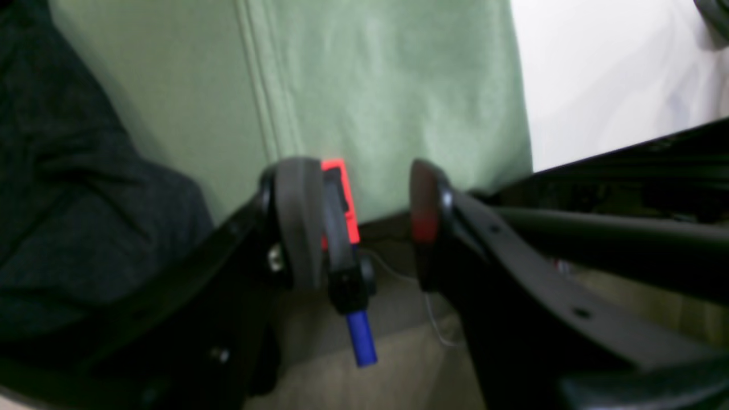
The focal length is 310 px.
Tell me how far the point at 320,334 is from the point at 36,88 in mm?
931

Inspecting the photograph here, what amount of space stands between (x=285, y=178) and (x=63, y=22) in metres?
0.20

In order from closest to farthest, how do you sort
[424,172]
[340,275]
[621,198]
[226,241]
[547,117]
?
[226,241] < [424,172] < [340,275] < [547,117] < [621,198]

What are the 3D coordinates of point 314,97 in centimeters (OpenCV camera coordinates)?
(-3.2, -6.9, 19.8)

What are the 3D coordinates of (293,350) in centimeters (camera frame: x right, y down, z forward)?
(-22.2, 45.0, 96.7)

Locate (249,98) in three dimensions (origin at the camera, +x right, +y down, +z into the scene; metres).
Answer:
(-0.072, -0.066, 0.194)

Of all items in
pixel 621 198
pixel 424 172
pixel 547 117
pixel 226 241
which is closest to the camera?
pixel 226 241

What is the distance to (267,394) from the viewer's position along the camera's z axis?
0.94 metres

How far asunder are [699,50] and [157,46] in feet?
1.27

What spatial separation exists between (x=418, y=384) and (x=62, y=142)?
1102 mm

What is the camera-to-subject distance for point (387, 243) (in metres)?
0.97

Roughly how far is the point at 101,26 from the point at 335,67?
0.452ft

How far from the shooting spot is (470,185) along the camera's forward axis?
213 mm

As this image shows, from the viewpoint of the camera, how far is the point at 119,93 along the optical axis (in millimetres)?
185

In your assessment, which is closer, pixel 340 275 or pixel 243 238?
pixel 243 238

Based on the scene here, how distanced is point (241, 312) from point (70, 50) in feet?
0.64

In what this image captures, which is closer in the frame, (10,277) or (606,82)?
(10,277)

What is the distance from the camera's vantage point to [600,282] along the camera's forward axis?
1003mm

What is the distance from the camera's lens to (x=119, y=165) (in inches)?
6.68

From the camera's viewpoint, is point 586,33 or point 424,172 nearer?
point 424,172

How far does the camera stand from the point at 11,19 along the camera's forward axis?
166 millimetres

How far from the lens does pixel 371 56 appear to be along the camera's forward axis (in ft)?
0.66

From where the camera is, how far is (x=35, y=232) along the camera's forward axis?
0.18 metres
